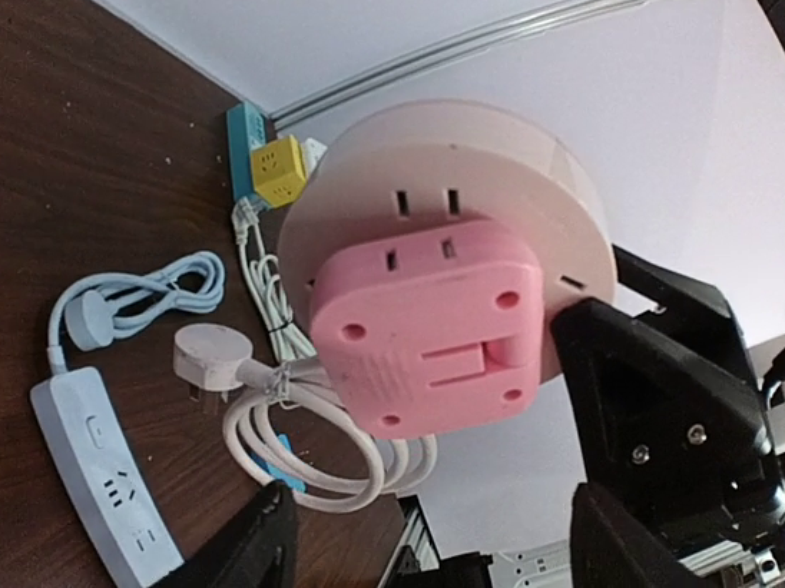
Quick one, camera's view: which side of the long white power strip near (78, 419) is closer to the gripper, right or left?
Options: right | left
right
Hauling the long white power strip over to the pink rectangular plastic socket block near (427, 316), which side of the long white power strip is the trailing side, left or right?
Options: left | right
left
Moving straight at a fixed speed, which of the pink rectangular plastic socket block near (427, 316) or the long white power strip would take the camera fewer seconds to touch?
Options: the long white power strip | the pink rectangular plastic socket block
the pink rectangular plastic socket block
